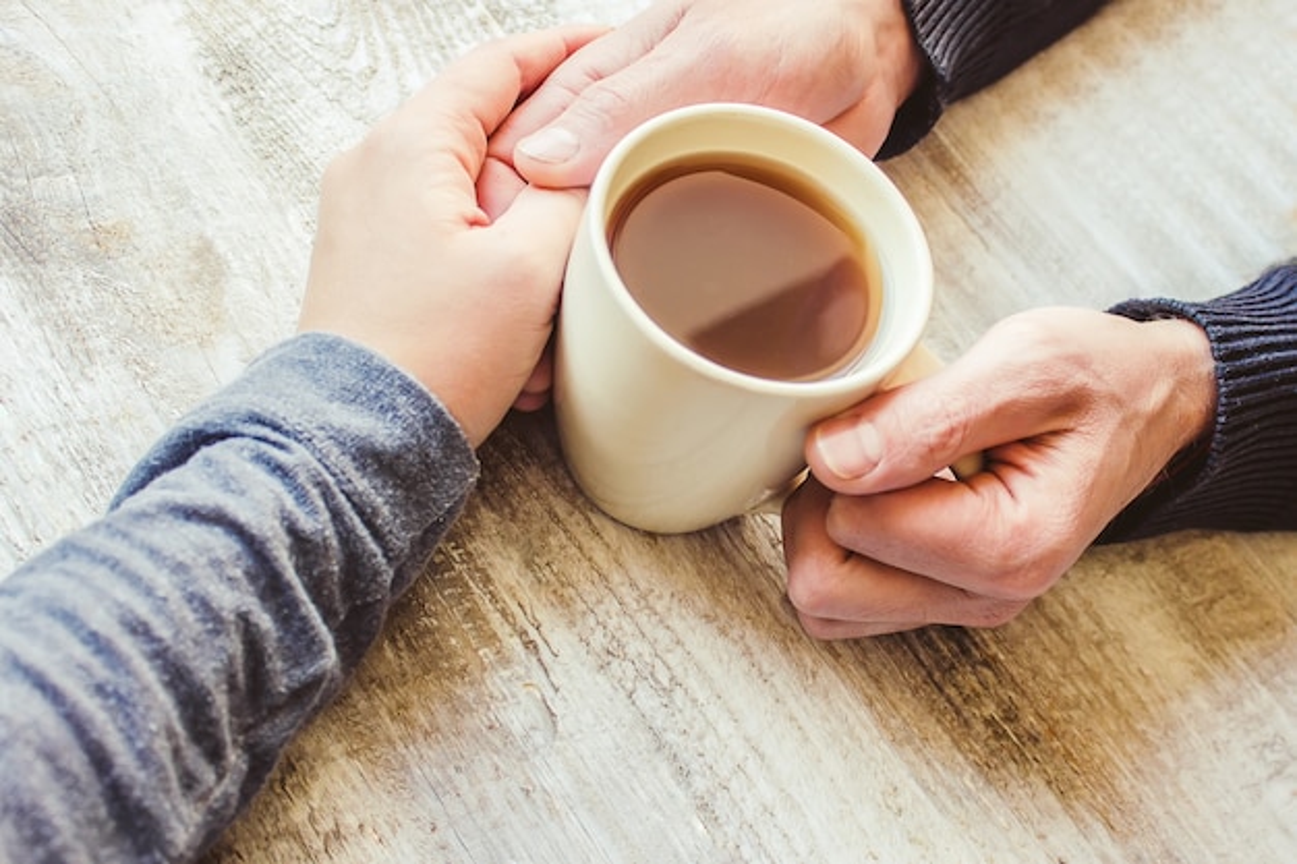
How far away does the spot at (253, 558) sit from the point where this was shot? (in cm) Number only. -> 43.3
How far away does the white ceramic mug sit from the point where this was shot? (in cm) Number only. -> 42.9
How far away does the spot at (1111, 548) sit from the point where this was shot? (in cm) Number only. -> 54.0
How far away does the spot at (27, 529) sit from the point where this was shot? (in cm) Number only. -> 47.5
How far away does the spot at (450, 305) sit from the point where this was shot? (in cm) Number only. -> 46.8
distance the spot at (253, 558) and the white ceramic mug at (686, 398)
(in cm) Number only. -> 10.9
